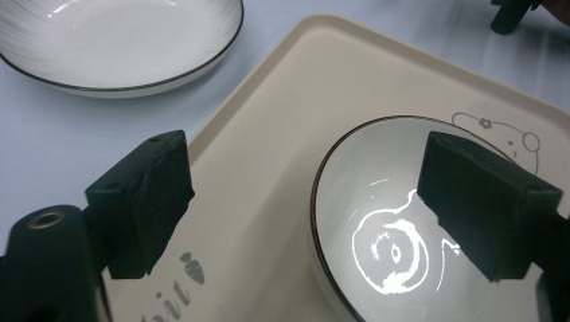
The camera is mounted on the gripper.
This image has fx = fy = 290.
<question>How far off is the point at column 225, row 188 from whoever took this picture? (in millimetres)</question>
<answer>Roughly 191 mm.</answer>
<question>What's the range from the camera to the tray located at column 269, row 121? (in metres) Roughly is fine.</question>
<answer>0.22 m, roughly.</answer>
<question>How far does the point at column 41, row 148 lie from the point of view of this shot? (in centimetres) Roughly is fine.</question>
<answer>It's about 20 cm away.</answer>
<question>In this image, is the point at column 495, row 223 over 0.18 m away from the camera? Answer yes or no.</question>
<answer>No</answer>
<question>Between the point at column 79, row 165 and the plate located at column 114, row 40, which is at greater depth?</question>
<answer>That would be the plate located at column 114, row 40.</answer>
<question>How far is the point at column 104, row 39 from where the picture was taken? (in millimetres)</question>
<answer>I'd say 247 mm.</answer>
